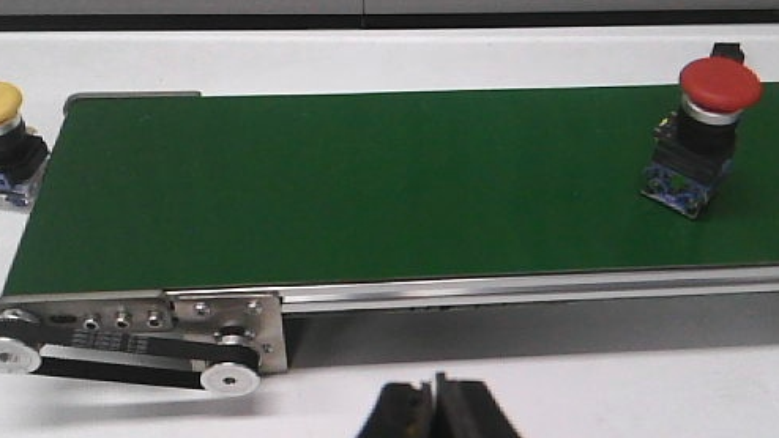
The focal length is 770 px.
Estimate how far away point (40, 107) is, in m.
0.559
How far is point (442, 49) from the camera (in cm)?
62.7
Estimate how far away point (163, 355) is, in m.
0.363
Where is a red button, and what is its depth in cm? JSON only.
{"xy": [721, 85], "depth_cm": 37.2}
